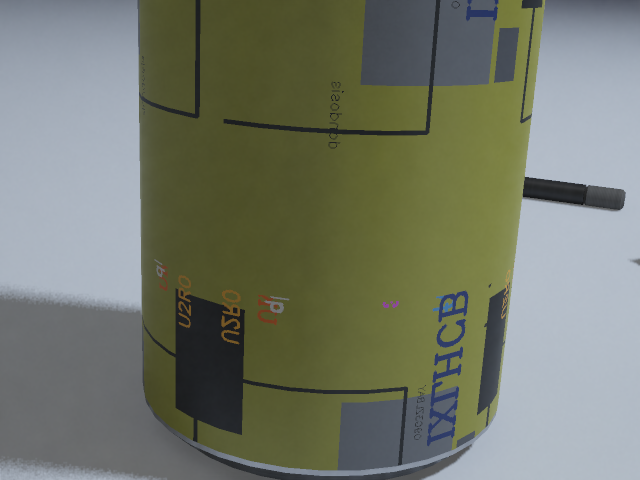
quick check: the surface at <159, 303> or the surface at <364, 127> closer to cam?
surface at <364, 127>
In terms of distance from the camera, does the surface at <597, 258> exceed the surface at <264, 250>? Return a boolean.
true
Distance of the surface at <487, 45> relative to the surface at <264, 250>? I need it in centimeters. Number only.
4
At what distance from the camera does the surface at <495, 127> appear? I need it in centimeters. Number only.
13
What's the z-distance of the surface at <487, 45> from the camera? I need it in centimeters. Number only.
13
Give the depth of the surface at <422, 342> relative to the camera. I need it in centimeters. Number only.
14
